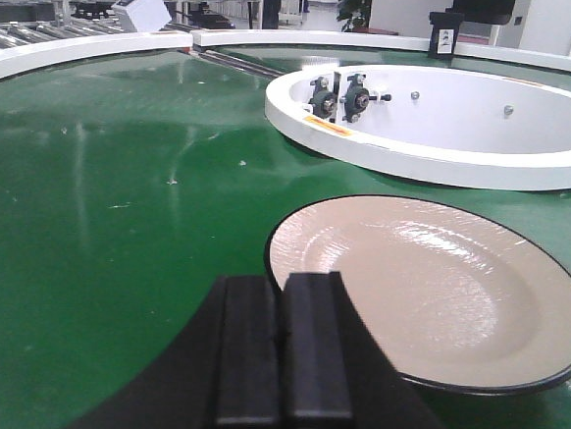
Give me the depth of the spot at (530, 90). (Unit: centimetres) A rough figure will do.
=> 99cm
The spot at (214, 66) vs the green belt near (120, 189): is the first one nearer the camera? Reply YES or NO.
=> NO
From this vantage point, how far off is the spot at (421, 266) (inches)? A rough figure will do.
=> 15in
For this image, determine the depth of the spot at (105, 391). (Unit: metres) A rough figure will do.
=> 0.28m
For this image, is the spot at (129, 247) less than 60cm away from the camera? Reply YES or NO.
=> YES
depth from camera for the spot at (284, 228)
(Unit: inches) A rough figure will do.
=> 15in
